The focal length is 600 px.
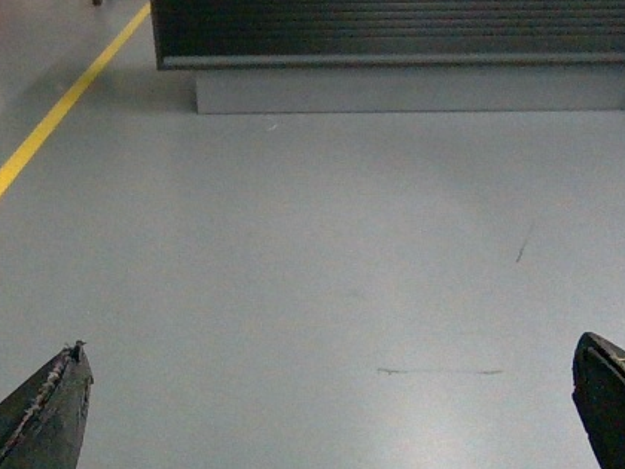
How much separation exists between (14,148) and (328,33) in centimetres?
88.2

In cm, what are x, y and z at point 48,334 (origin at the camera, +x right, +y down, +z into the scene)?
(-41.8, 15.8, 92.2)

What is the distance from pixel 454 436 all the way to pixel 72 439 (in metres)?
0.77

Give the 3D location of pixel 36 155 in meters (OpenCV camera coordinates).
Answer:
(-0.701, -0.201, 1.473)

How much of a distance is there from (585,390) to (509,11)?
1680 mm

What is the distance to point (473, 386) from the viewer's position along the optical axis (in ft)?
2.84

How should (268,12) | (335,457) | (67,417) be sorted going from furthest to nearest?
1. (268,12)
2. (335,457)
3. (67,417)

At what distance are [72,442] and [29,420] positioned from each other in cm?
1.6

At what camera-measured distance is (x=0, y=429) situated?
0.08 metres

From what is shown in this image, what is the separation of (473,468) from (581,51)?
1316mm

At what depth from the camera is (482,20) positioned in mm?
1600

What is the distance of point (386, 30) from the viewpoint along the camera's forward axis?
1.60m

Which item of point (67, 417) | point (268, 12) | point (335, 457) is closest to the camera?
point (67, 417)

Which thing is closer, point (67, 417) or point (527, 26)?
point (67, 417)

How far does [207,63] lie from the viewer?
160.9 centimetres

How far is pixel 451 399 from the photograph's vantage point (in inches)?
33.25

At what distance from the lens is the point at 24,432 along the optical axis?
77mm

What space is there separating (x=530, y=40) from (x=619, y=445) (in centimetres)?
173.0

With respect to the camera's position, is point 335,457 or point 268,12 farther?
point 268,12

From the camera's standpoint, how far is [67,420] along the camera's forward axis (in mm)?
90

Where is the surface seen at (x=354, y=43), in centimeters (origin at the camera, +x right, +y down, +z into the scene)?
(11.2, -51.4, 160.9)

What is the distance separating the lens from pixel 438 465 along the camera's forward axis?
0.76 metres
